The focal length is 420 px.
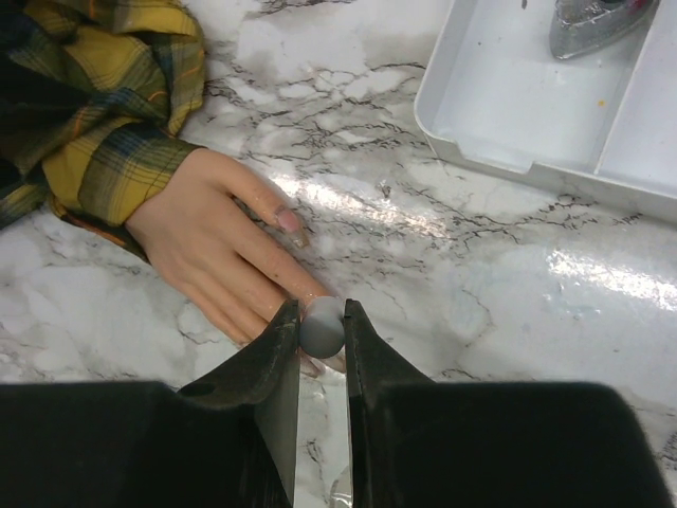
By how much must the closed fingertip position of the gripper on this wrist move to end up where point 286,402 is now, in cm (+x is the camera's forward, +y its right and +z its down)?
(-5.6, -0.6, 1.3)

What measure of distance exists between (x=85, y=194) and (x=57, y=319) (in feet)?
0.408

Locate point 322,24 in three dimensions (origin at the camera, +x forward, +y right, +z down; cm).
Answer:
(24.9, -1.2, -14.0)

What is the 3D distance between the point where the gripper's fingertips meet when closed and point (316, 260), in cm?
9.4

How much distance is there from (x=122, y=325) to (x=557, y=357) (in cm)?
27.5

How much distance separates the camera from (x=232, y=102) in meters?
0.269

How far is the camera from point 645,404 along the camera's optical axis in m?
0.180

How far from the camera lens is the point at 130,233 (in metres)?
0.257

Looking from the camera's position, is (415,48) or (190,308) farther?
(190,308)

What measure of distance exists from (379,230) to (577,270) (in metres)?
0.099

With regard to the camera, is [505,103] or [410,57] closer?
[505,103]

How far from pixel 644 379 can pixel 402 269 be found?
11.9cm

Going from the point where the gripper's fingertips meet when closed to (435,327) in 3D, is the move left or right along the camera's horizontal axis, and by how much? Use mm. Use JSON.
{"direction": "right", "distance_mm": 55}

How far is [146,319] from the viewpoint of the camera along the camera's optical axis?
0.284 m

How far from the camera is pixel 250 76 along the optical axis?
0.266m

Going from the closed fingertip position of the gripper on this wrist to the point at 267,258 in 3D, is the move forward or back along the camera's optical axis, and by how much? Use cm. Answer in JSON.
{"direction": "forward", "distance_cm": 7.6}

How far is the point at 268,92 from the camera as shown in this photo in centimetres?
26.0

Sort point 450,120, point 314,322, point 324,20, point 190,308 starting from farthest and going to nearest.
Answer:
point 190,308 → point 324,20 → point 450,120 → point 314,322

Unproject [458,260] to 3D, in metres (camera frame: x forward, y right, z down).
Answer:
(0.213, 0.060, 0.002)

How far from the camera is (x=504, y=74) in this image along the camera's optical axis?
0.208 meters

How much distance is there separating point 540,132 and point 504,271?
0.228 feet

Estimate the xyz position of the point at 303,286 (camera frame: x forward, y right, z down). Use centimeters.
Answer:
(22.2, -2.0, 1.6)

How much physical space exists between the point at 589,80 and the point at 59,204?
30.6cm

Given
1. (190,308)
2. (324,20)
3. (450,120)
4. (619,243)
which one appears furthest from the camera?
(190,308)

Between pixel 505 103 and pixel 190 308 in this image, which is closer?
pixel 505 103

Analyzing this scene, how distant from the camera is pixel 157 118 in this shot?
26.5cm

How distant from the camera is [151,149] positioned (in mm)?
247
